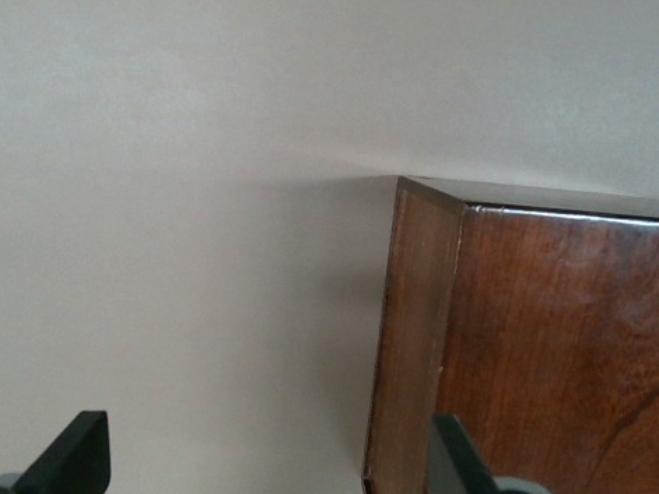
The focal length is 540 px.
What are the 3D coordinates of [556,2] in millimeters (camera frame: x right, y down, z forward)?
(222, -240, 535)

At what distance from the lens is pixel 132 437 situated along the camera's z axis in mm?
592

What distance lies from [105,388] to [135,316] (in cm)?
8.9

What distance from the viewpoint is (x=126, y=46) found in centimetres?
51.0

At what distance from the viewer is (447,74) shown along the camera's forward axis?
1.773ft

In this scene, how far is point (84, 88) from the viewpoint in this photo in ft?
1.69

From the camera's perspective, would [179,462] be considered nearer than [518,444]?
No

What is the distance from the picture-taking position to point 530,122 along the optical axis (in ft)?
1.83

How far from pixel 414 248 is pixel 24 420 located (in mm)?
463

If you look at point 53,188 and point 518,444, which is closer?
point 518,444

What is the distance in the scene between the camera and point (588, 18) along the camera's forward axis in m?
0.54

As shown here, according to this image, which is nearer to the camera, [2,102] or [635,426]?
[635,426]

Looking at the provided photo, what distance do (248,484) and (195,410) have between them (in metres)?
0.11

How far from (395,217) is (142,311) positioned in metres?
0.28

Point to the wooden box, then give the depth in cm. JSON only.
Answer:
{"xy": [593, 371], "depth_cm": 38.0}

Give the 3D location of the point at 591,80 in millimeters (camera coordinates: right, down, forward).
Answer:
(263, -168, 553)

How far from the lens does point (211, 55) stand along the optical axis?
0.52 m

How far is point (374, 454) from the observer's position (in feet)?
1.88
